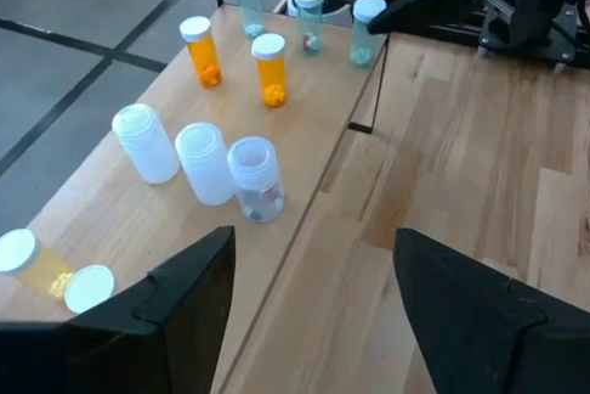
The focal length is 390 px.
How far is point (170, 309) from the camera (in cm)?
6.2
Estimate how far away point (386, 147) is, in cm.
50.7
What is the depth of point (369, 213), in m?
0.46
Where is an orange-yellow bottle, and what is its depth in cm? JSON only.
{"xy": [196, 27], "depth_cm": 33.7}
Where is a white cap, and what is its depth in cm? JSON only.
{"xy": [91, 283], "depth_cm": 20.7}
